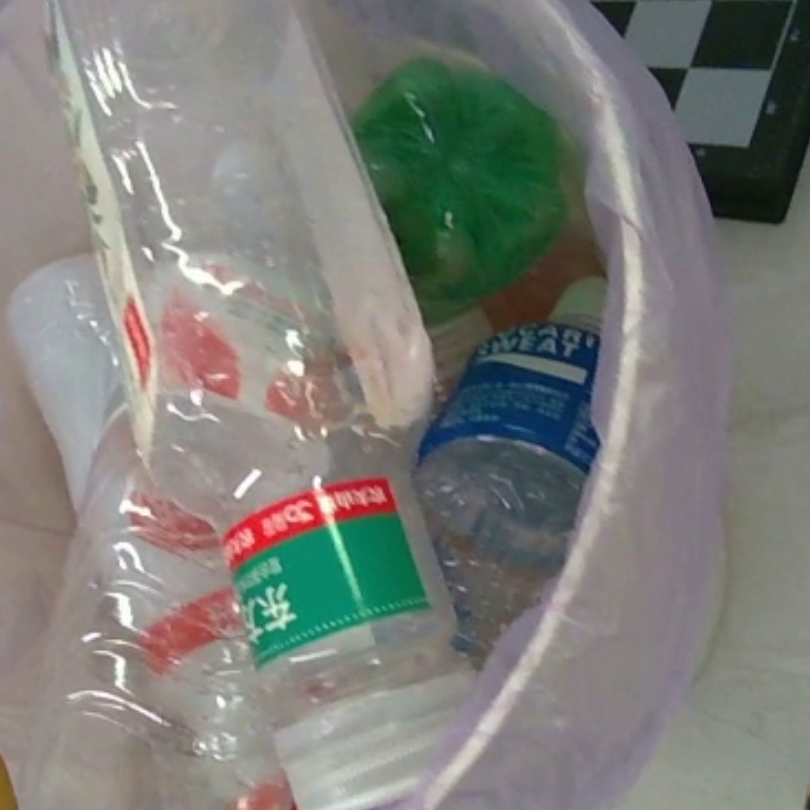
Prompt: How far from the camera would you say the blue label at (525,386) is?
Response: 0.234 m

Prompt: Which of the green-and-red label at (324,561) and the checkerboard at (731,14) is at the front, depth-wise?
Response: the green-and-red label

Prompt: how wide would u say the green-and-red label at (324,561) is
Response: 0.033 m

